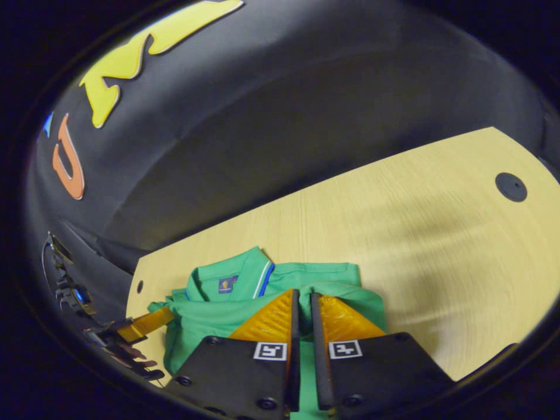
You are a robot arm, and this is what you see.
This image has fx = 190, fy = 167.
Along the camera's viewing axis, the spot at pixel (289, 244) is 23.7 cm out.
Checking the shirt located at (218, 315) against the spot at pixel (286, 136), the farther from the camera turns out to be the spot at pixel (286, 136).
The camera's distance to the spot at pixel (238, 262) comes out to 24.9 cm.
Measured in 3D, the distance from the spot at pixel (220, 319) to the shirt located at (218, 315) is 0.6 cm.
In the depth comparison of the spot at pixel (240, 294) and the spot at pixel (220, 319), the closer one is the spot at pixel (220, 319).
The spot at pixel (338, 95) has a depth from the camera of 18.7 cm.
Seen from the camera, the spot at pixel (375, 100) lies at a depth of 18.6 cm.
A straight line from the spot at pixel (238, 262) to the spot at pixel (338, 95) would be 28.4 cm long.
